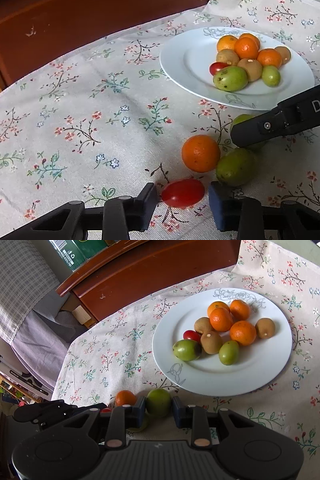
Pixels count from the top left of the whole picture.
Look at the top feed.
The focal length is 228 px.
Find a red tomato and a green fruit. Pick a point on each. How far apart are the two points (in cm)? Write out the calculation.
Red tomato: at (184, 192), depth ≈ 15.6 cm
Green fruit: at (234, 166), depth ≈ 16.0 cm
Offset across the image ≈ 4.1 cm
Depth offset = 16.0 − 15.6 = 0.4 cm
Distance = √(offset across the image² + depth offset²) = √(4.1² + 0.4²) = 4.1 cm
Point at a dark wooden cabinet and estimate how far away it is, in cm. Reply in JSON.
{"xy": [99, 4], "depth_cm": 28.2}
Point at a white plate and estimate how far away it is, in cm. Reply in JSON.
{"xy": [184, 65], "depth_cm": 27.4}
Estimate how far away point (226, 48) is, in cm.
27.0
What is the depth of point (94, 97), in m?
0.246
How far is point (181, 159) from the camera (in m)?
0.192
